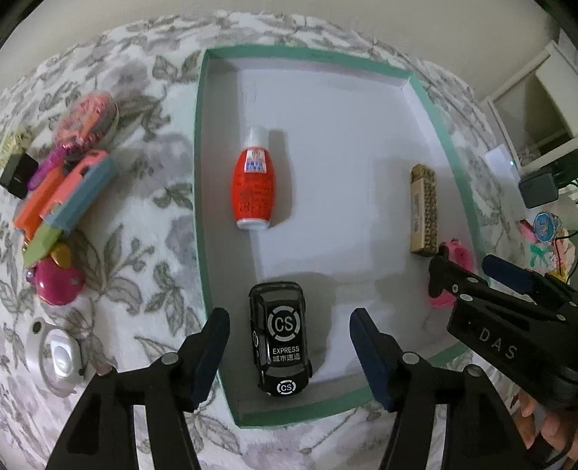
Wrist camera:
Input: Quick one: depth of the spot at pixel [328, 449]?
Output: 12.7 centimeters
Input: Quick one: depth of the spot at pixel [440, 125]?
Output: 19.2 centimeters
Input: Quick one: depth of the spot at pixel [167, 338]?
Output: 13.0 centimeters
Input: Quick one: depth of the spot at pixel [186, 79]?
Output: 17.9 centimeters
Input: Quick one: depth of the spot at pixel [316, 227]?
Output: 16.4 centimeters
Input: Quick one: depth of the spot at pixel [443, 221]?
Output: 19.1 centimeters
